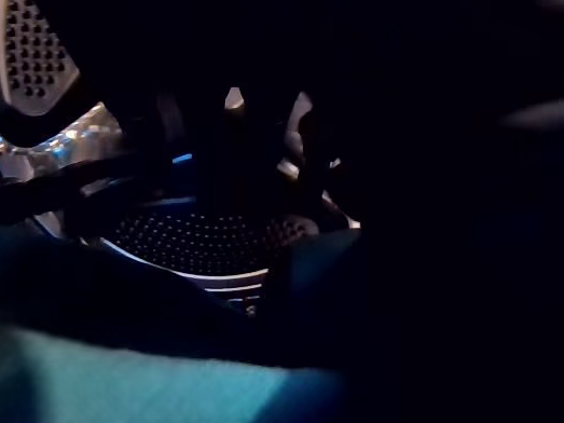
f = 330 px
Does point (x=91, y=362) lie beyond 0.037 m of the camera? Yes.
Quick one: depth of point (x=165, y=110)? The camera is 11.5 cm from point (x=165, y=110).
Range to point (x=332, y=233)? Looks like 9.8 cm.
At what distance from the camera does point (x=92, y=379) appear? Estimated at 6.2 cm.
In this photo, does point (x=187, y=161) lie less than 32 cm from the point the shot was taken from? Yes.
